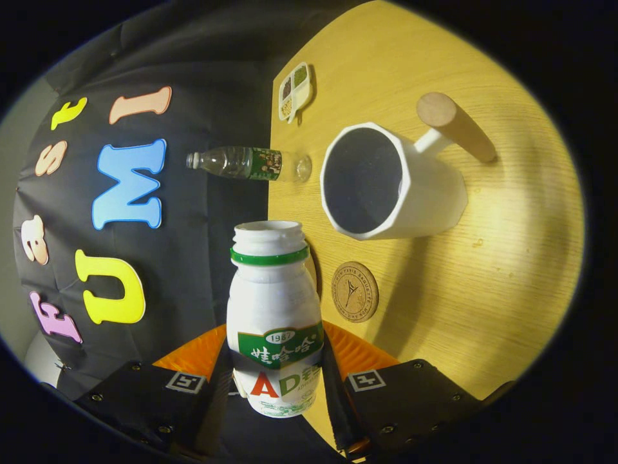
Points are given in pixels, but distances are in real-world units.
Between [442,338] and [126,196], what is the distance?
0.856 metres

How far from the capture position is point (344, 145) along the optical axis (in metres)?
0.144

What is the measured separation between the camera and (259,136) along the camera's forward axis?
66.8cm

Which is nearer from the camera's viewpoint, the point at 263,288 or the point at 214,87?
the point at 263,288

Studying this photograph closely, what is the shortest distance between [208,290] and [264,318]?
0.633 meters

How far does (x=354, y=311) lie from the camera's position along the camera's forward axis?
0.279 metres

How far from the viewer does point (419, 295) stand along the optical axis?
0.637ft

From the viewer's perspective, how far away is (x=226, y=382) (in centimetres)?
7.7

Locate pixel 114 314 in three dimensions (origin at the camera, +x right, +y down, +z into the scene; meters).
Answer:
(-0.698, 0.346, 0.460)

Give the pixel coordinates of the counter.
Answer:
(506, 290)

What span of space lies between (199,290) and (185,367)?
0.633 meters

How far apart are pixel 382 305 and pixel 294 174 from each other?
0.283 meters

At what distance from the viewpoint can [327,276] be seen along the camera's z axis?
13.62 inches

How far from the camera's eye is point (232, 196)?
0.643 meters

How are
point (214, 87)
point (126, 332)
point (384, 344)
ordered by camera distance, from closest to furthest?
point (384, 344) → point (126, 332) → point (214, 87)

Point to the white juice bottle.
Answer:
(275, 309)

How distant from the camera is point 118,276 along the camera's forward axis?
18.94 inches

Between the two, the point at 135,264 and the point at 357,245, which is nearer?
the point at 357,245

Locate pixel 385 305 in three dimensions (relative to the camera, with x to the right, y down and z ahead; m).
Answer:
(0.098, 0.101, 0.235)
